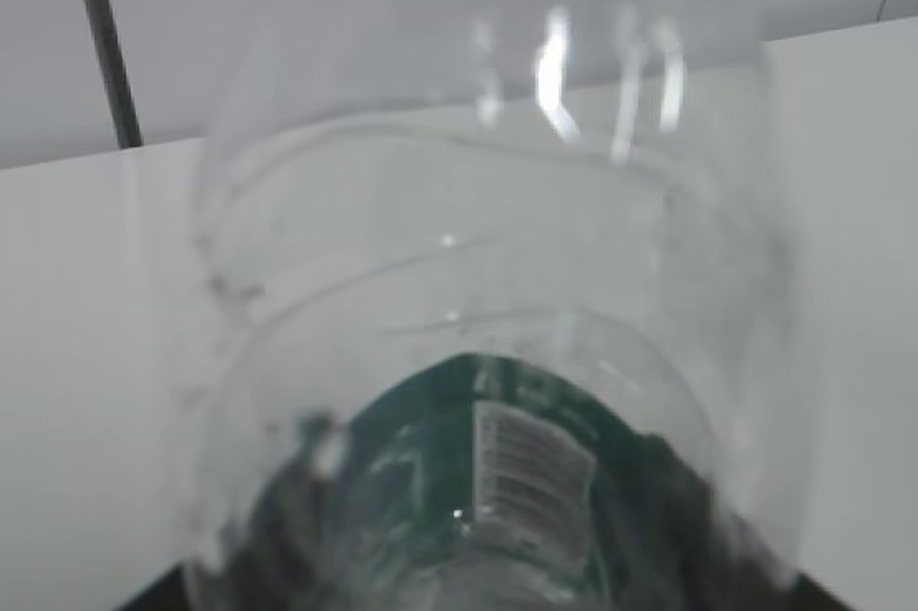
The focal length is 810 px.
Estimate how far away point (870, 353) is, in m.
0.23
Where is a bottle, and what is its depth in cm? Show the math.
Pixel: (446, 303)
Opposite edges: (207, 279), (796, 279)
Span in the image = 796 − 207 = 589 px
Actual span ≈ 18.2 cm
Distance = focal length × actual span ÷ span in the image = 810 × 18.2 ÷ 589 = 25.0 cm
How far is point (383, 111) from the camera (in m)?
0.33
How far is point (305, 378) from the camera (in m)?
0.21
